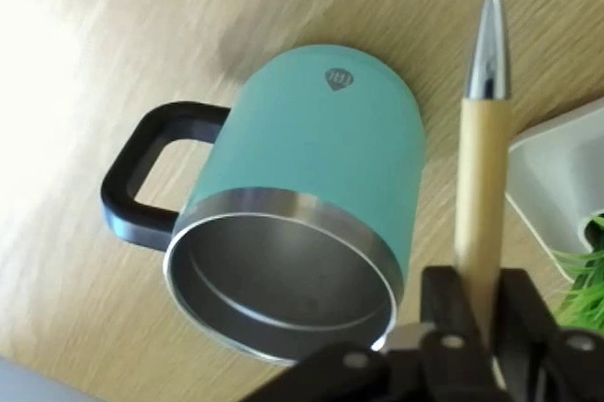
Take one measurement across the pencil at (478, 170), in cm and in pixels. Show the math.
True size: about 1.1 cm
Edges: (458, 170), (507, 172)
Size in the image = sqrt((507 - 458)^2 + (172 - 170)^2) = 49 px
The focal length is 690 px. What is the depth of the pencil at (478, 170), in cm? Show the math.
Distance = focal length * true size / size in the image = 690 * 1.1 / 49 = 15.5 cm
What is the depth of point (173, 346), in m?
0.500
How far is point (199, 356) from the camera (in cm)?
50.5
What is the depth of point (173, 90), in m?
0.333
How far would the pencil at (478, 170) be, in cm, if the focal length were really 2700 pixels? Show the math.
Distance = focal length * true size / size in the image = 2700 * 1.1 / 49 = 60.6 cm
